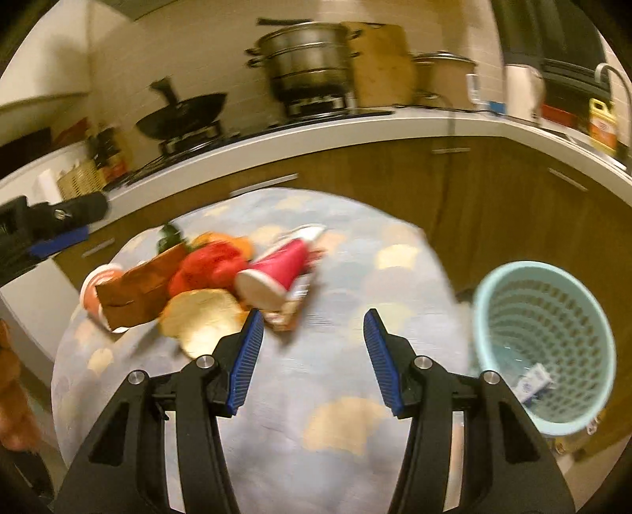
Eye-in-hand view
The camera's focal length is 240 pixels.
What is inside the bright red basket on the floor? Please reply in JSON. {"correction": "The basket on the floor is pale blue-green, not bright red", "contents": "a crumpled piece of whitish litter"}
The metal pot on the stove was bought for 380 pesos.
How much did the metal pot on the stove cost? The metal pot on the stove cost 380 pesos.
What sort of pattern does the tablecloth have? Blotchy grey and pale yellow shapes
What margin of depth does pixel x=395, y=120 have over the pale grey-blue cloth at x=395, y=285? 23.2 centimetres
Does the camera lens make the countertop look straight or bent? Bent, with wide-angle distortion
